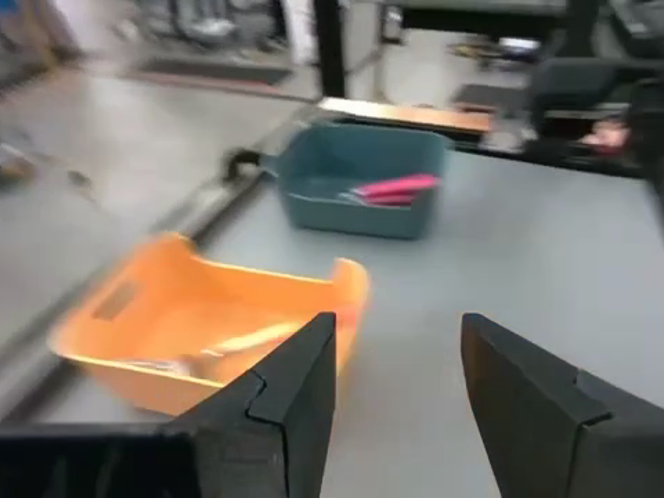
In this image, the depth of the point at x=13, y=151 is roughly 109.6 in.
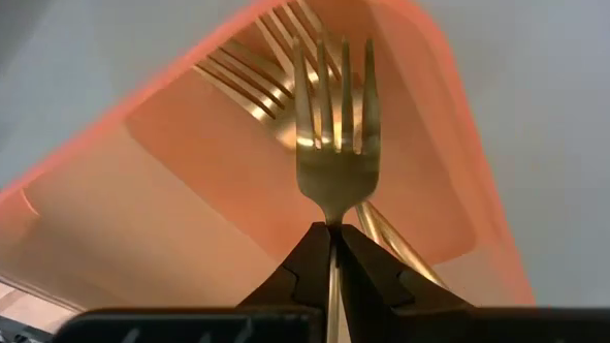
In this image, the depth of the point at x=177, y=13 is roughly 4.2 in.
